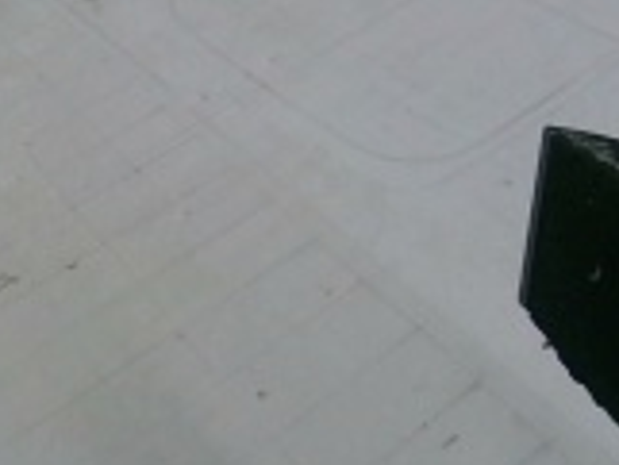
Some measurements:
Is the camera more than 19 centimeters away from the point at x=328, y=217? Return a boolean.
True
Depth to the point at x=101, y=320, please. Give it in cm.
22.8 centimeters
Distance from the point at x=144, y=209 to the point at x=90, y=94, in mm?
62 millimeters
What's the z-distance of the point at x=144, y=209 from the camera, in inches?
10.0 inches
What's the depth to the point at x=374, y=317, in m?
0.229 meters
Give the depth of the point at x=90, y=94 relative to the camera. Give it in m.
0.290 meters
